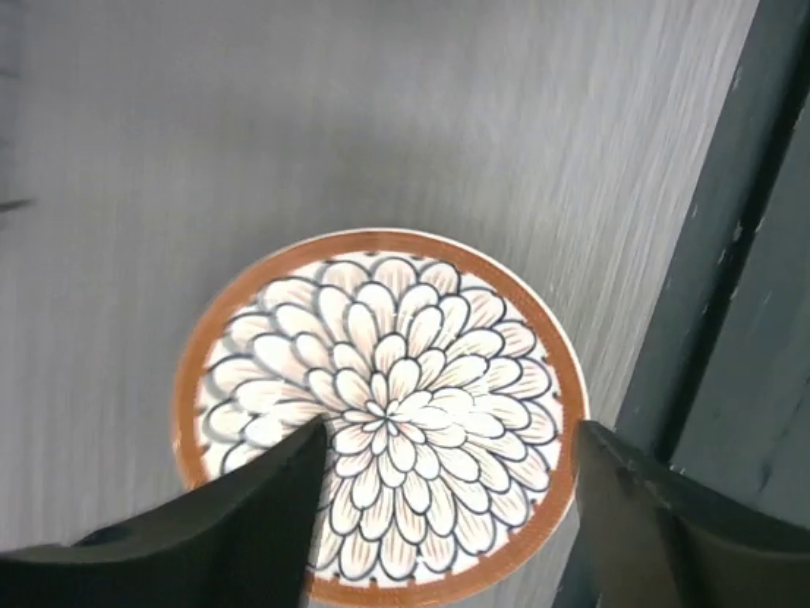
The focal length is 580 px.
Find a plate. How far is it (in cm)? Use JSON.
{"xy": [437, 365], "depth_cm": 30.3}
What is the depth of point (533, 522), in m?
0.307
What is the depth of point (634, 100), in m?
0.275
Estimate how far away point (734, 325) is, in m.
0.313
